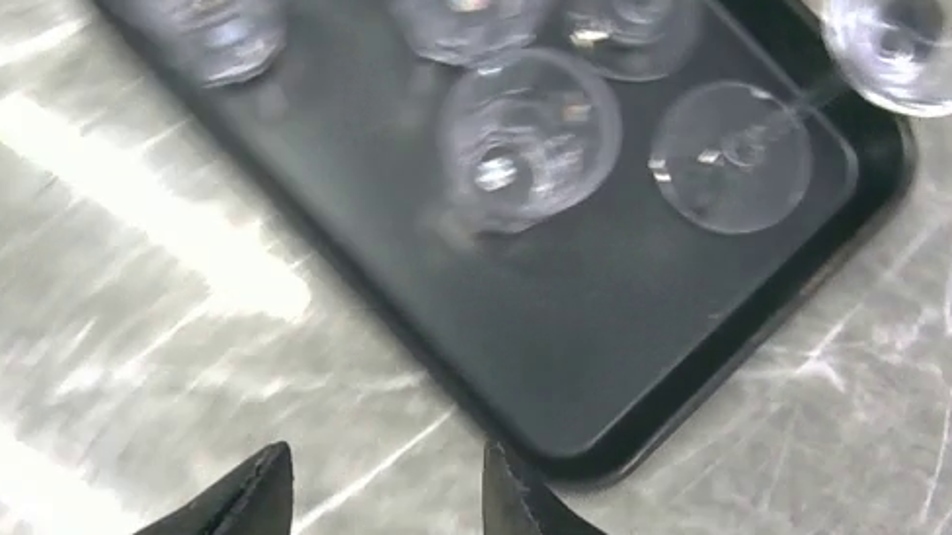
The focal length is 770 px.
The gripper backs away from the small tumbler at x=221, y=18 by moving to the right.
Carrying the black tray at x=584, y=330 to the small tumbler means a horizontal move to the left in the frame.
The vertical direction in the picture that takes the black tray at x=584, y=330 to the small tumbler is up.
